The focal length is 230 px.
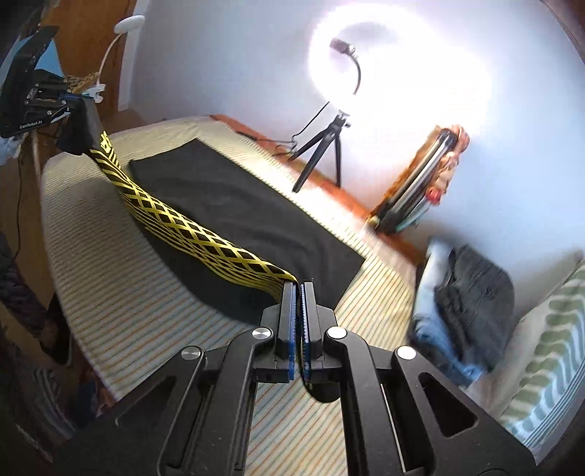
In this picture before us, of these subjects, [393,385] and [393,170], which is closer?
[393,385]

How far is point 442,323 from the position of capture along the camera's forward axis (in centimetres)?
30.4

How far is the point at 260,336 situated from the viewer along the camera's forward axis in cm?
7.7

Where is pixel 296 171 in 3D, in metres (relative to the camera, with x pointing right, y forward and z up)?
(0.013, 0.591, 0.165)

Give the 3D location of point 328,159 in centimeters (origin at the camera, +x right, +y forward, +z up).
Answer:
(10.3, 61.5, 21.1)

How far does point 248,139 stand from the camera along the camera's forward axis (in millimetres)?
625

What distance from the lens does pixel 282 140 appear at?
2.192ft

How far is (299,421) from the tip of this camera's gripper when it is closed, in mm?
204

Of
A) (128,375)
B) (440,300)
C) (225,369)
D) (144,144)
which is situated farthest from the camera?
(144,144)

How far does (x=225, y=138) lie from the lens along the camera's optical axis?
58.7 centimetres

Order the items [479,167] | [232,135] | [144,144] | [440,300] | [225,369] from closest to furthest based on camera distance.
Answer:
[225,369], [440,300], [479,167], [144,144], [232,135]

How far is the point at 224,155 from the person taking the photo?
1.667ft

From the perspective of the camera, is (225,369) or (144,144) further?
(144,144)

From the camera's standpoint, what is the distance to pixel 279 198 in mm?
463

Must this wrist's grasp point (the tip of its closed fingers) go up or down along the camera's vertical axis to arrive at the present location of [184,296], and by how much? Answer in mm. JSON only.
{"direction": "down", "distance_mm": 44}

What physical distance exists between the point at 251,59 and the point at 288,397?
85.3cm

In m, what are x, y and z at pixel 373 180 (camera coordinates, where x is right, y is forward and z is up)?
(0.217, 0.568, 0.142)

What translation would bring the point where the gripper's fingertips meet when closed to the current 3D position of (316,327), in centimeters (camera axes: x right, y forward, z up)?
(0.8, -4.6, -0.1)

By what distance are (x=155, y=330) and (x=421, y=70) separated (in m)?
0.679

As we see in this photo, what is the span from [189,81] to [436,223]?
3.550ft

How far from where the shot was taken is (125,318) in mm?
207

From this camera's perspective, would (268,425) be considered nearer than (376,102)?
Yes

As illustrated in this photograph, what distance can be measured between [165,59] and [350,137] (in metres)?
1.059

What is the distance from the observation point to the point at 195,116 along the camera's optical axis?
2.126ft

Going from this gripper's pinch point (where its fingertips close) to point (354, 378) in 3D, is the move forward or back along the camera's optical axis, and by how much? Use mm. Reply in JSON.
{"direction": "back", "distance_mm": 74}

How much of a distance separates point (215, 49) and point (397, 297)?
99.2 cm

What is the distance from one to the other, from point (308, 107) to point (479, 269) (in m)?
0.605
